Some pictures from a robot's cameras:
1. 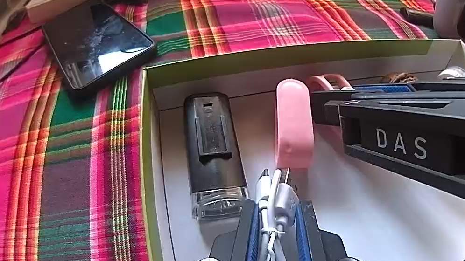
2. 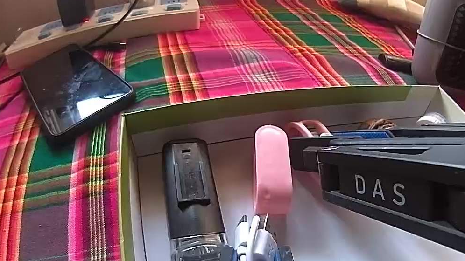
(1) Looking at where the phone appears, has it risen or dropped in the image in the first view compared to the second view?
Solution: Risen
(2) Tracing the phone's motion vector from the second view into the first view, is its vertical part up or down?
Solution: Up
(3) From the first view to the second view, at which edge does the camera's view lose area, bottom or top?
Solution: Bottom
